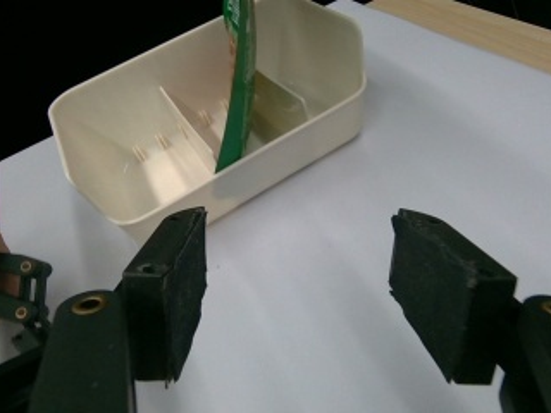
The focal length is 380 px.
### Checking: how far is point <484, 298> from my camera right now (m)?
0.071 m

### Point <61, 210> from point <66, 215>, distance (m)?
0.012 m

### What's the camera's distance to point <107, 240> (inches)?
12.6 in

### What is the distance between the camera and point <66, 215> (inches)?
13.8 in

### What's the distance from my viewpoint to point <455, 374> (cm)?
7.7 cm

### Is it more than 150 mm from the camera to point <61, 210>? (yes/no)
yes

